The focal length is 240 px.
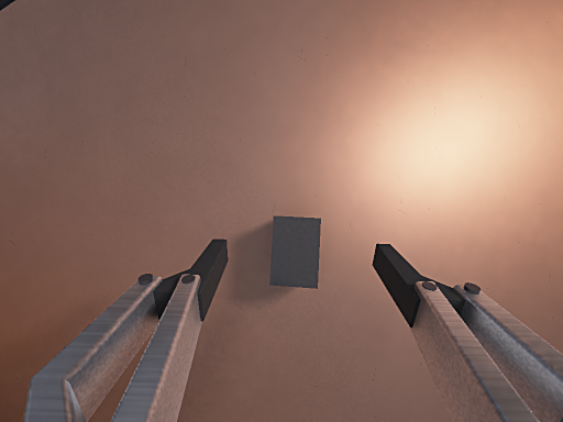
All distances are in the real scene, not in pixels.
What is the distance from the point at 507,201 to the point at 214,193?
0.271m

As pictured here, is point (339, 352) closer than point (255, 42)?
Yes

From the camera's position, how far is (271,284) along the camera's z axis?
180mm

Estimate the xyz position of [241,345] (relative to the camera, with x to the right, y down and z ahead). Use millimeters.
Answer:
(-38, 128, 226)

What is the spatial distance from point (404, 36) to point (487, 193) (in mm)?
168

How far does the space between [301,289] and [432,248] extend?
0.126 metres

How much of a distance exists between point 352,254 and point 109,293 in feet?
0.799

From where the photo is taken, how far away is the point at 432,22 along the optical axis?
22.8 centimetres

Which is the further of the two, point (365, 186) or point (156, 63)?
point (156, 63)

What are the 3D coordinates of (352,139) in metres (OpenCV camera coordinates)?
(0.068, -0.069, 0.228)

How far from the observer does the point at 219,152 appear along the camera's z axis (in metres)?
0.238

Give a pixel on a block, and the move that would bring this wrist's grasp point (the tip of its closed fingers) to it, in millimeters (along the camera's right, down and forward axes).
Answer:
(295,252), offset (1, 10, 60)

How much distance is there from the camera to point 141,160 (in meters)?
0.243

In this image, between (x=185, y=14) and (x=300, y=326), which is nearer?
(x=300, y=326)

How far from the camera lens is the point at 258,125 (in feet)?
0.773

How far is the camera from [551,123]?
0.705 feet

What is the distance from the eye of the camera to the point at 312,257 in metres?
0.179

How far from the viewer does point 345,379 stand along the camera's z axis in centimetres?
21.8
